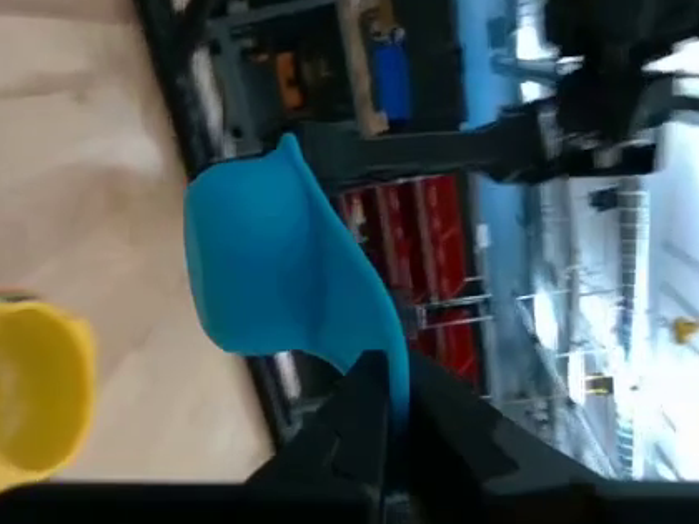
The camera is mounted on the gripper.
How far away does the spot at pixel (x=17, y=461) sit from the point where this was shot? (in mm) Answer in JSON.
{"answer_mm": 210}
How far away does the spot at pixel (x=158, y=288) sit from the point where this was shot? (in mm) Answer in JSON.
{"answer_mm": 457}
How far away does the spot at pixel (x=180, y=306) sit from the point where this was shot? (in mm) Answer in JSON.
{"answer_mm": 491}
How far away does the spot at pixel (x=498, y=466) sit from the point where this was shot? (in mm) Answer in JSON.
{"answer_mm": 61}
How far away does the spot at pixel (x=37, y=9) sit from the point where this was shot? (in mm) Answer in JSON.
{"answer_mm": 354}
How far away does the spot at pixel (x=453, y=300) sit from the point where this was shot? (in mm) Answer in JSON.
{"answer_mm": 4628}
